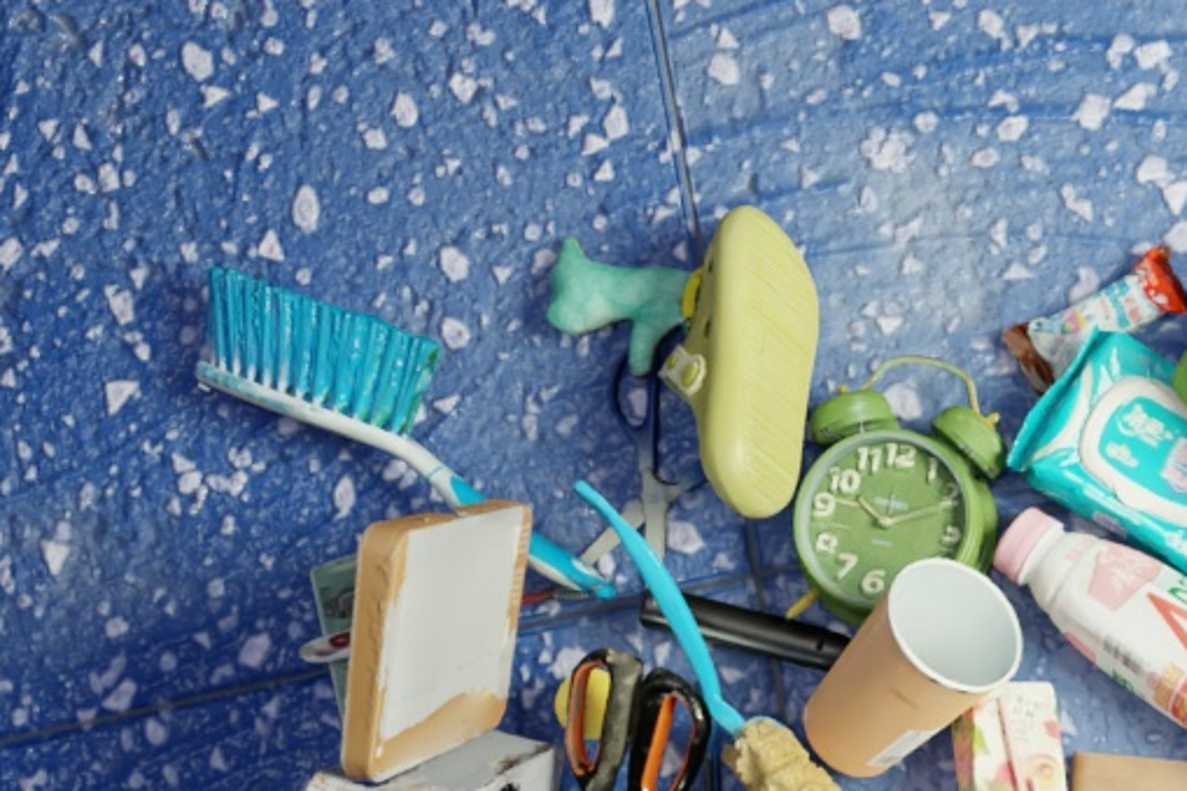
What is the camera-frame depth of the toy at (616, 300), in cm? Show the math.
Edge pixels: (550, 286), (682, 322)
True size parallel to the image plane ~ 8.0 cm
Apparent size = sqrt((682 - 550)**2 + (322 - 286)**2) = 137 px
Focal length ~ 2140 px
Depth = focal length * true size / apparent size = 2140 * 8.0 / 137 = 125.0 cm
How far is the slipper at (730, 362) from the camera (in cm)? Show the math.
Edge pixels: (757, 208), (722, 500)
True size parallel to the image plane ~ 16.3 cm
Apparent size = sqrt((757 - 722)**2 + (500 - 208)**2) = 294 px
Depth = focal length * true size / apparent size = 2140 * 16.3 / 294 = 118.6 cm
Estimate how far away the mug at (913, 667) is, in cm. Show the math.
Edge pixels: (807, 740), (1000, 590)
True size parallel to the image plane ~ 13.0 cm
Apparent size = sqrt((1000 - 807)**2 + (740 - 590)**2) = 244 px
Depth = focal length * true size / apparent size = 2140 * 13.0 / 244 = 114.0 cm
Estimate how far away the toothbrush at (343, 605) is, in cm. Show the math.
Edge pixels: (303, 659), (571, 589)
True size parallel to the image plane ~ 16.1 cm
Apparent size = sqrt((571 - 303)**2 + (659 - 589)**2) = 277 px
Depth = focal length * true size / apparent size = 2140 * 16.1 / 277 = 124.4 cm
